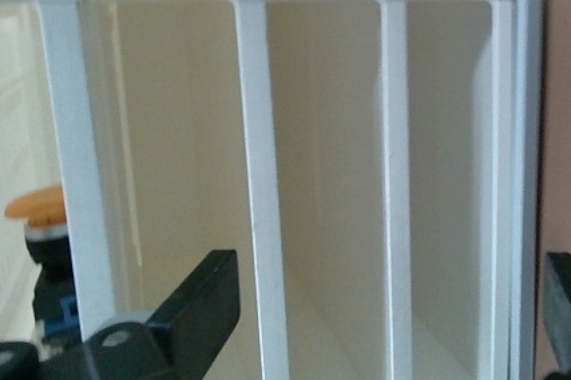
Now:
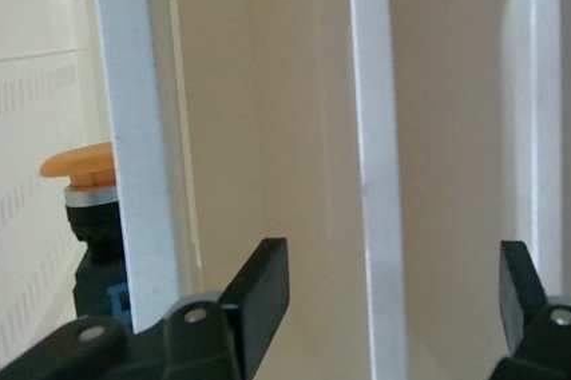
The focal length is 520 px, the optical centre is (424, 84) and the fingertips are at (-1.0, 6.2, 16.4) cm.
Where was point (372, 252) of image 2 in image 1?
[259, 271]
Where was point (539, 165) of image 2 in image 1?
[391, 202]
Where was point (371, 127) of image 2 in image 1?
[258, 183]
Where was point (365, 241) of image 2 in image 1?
[255, 263]
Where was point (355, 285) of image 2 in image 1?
[251, 292]
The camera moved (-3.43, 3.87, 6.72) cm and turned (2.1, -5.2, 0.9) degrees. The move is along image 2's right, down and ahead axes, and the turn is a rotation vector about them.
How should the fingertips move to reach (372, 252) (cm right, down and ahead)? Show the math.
Same point in image 1: (259, 271)
Lens distortion: small
Corrected for the turn = (259, 271) rotated by (-2.1, 5.2, -0.9) degrees = (311, 290)
Shift in x = 311 - 372 = -61 px
Pixels from centre = 311 - 424 = -113 px
Depth = (focal length * move right - pixels from centre * move ahead) / shift = (520 * (-3.43) - (-113) * 6.72) / (-61) = (-1783.6 - (-759.36)) / (-61) = -1024.24 / (-61) = 16.8 cm
Right of the camera = (x - centre x) * depth / focal length = (372 - 424) * 16.8 / 520 = -1.7 cm
Down from the camera = (y - centre y) * depth / focal length = (252 - 84) * 16.8 / 520 = 5.4 cm
Offset = (right, down, depth) - fingertips = (-1.7, 5.4, 16.8) - (-1.0, 6.2, 16.4) = (-0.7, -0.8, 0.4) cm
Between the fingers? yes
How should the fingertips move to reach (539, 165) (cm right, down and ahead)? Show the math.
Same point in image 1: (391, 202)
Lens distortion: small
Corrected for the turn = (391, 202) rotated by (-2.1, 5.2, -0.9) degrees = (440, 222)
Shift in x = 440 - 539 = -99 px
Pixels from centre = 440 - 424 = 16 px
Depth = (focal length * move right - pixels from centre * move ahead) / shift = (520 * (-3.43) - 16 * 6.72) / (-99) = (-1783.6 - 107.52) / (-99) = -1891.12 / (-99) = 19.1 cm
Right of the camera = (x - centre x) * depth / focal length = (539 - 424) * 19.1 / 520 = 4.2 cm
Down from the camera = (y - centre y) * depth / focal length = (165 - 84) * 19.1 / 520 = 3.0 cm
Offset = (right, down, depth) - fingertips = (4.2, 3.0, 19.1) - (-1.0, 6.2, 16.4) = (5.2, -3.2, 2.7) cm
Between the fingers? no
